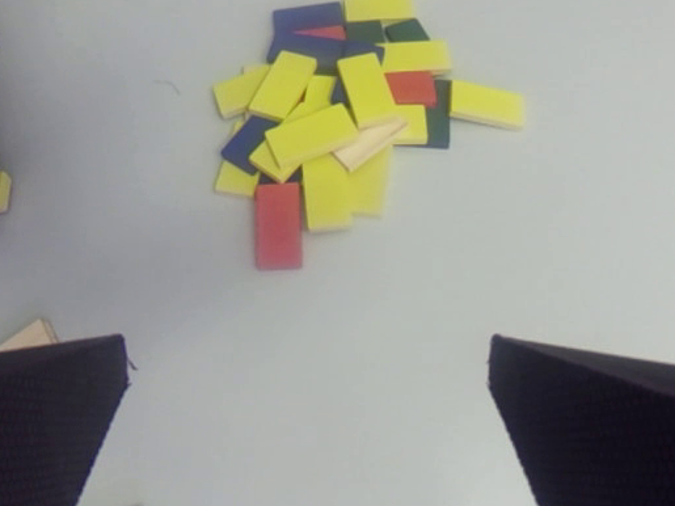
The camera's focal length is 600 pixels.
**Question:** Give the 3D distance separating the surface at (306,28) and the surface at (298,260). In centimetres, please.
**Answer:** Approx. 14.5 centimetres

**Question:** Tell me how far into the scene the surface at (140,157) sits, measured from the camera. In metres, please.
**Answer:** Approx. 0.313 metres

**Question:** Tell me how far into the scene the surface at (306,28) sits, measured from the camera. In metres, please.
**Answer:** Approx. 0.336 metres

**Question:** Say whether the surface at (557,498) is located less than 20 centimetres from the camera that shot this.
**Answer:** Yes

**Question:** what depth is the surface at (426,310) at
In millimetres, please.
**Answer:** Approx. 276 millimetres

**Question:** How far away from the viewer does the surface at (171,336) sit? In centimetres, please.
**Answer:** Approx. 27.6 centimetres

